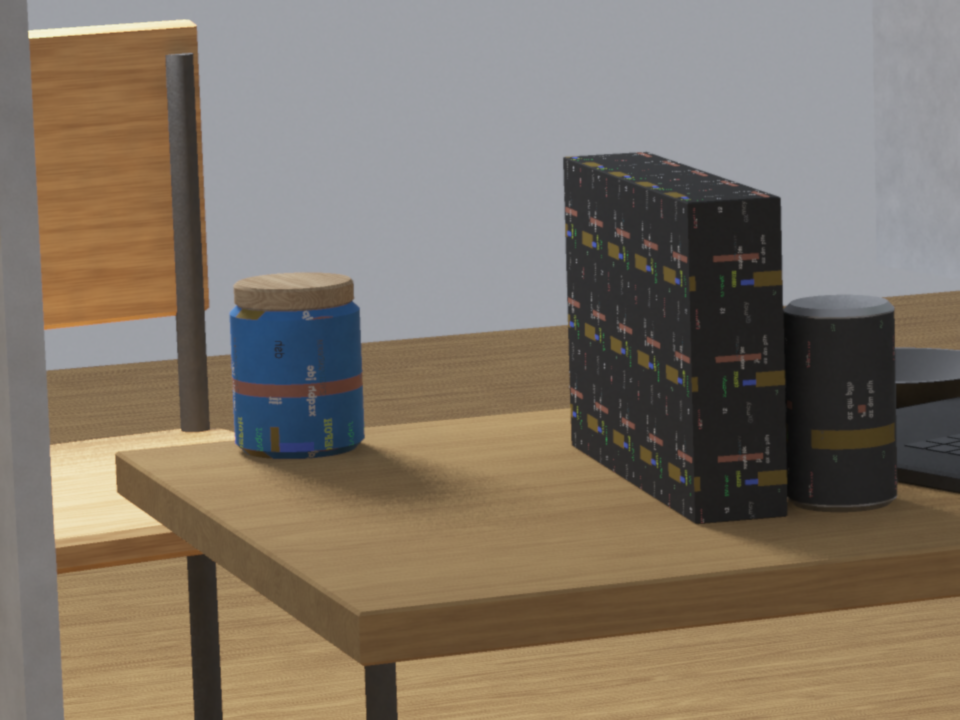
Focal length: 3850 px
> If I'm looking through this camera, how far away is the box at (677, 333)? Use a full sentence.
The camera is separated from the box at (677, 333) by 2.27 m.
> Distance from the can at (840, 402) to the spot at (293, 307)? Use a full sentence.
In the real scene, the spot at (293, 307) and the can at (840, 402) are separated by 0.40 m, point to point.
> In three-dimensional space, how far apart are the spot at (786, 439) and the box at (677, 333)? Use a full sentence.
As the crow flies, the spot at (786, 439) to the box at (677, 333) is 0.10 m.
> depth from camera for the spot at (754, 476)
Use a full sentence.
Relative to the camera, the spot at (754, 476) sits at a depth of 2.27 m.
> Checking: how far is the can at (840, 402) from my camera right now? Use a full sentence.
The photo places the can at (840, 402) at a depth of 2.27 m.
